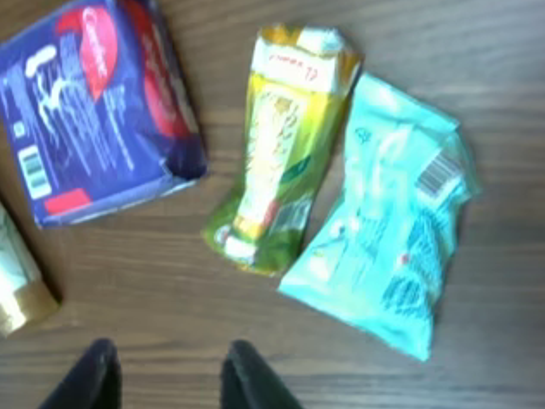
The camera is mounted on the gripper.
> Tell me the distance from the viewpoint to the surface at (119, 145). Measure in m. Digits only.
0.32
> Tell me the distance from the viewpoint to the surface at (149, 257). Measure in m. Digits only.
0.40
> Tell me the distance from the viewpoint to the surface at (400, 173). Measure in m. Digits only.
0.30
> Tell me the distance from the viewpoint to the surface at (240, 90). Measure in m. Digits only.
0.35
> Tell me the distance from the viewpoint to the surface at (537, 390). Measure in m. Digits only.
0.33
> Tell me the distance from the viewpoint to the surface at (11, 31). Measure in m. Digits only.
0.40
